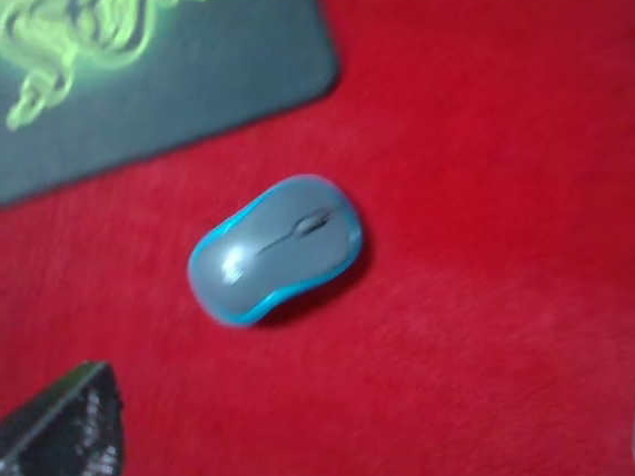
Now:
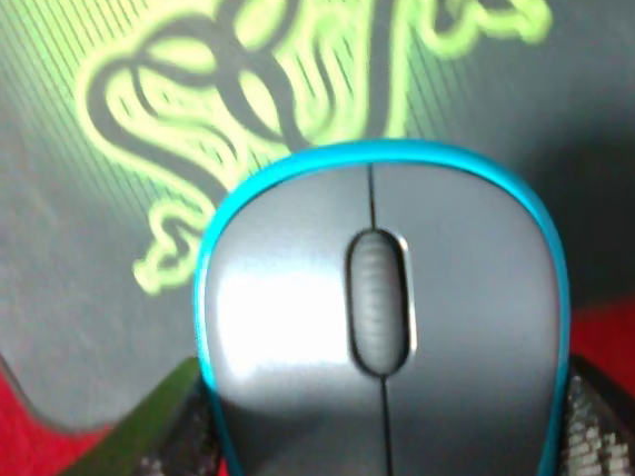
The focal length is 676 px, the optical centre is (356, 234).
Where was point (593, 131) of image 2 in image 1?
[234, 45]
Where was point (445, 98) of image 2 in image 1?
[169, 28]
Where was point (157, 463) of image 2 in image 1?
on the gripper
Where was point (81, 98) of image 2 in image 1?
[0, 26]
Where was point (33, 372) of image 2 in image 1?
out of view
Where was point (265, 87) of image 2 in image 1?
[88, 20]
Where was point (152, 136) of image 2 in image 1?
[30, 44]
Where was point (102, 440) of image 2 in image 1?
on the gripper
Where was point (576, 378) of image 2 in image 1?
on the gripper
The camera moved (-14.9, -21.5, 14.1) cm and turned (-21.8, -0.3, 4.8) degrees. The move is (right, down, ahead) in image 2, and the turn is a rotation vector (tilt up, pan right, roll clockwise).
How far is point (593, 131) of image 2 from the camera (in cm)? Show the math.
Match in image 1: (234, 45)
Lens distortion: small
Corrected for the turn = (234, 45) rotated by (21.8, 0.3, -4.8) degrees = (182, -268)
Disparity in x = 182 - 593 = -411 px
Pixels from centre = 182 - 356 = -174 px
Depth = (focal length * move right - pixels from centre * move ahead) / disparity = (676 * (-14.9) - (-174) * 14.1) / (-411) = (-10072.4 - (-2453.4)) / (-411) = -7619 / (-411) = 18.5 cm
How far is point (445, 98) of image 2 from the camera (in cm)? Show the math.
Match in image 1: (169, 28)
Lens distortion: small
Corrected for the turn = (169, 28) rotated by (21.8, 0.3, -4.8) degrees = (100, -285)
Disparity in y = -285 - 98 = -383 px
Pixels from centre = -285 - 234 = -519 px
Depth = (focal length * move down - pixels from centre * move ahead) / disparity = (676 * (-21.5) - (-519) * 14.1) / (-383) = (-14534 - (-7317.9)) / (-383) = -7216.1 / (-383) = 18.8 cm
